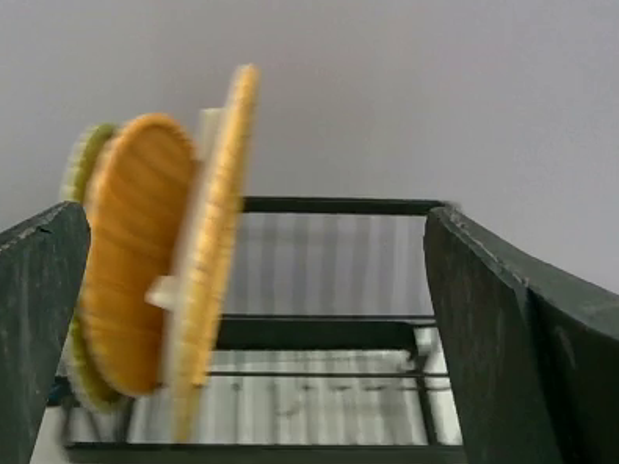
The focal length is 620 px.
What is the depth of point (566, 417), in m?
0.077
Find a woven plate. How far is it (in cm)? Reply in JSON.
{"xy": [138, 190], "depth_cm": 38.8}
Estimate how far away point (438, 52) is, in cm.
47.9
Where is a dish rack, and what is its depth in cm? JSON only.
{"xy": [326, 422], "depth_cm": 59.7}
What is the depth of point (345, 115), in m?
0.512
